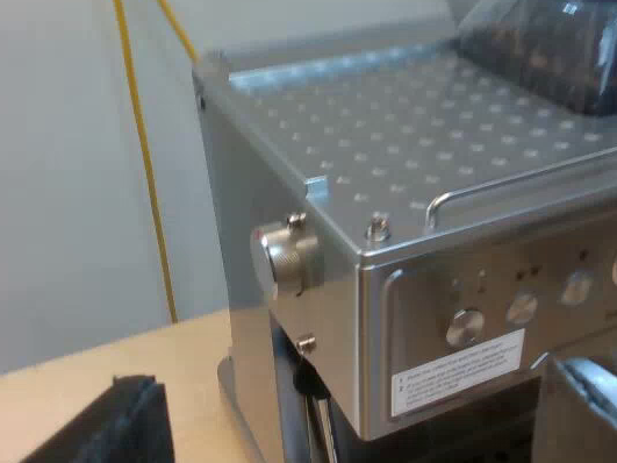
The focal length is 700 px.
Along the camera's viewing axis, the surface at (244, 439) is 0.561 metres out.
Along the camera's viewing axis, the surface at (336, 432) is 0.448 metres out.
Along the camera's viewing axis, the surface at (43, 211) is 1.011 metres out.
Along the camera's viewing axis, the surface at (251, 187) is 0.386 metres out.
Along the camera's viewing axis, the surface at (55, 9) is 0.902 metres out.
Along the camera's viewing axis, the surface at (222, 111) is 0.407 metres out.
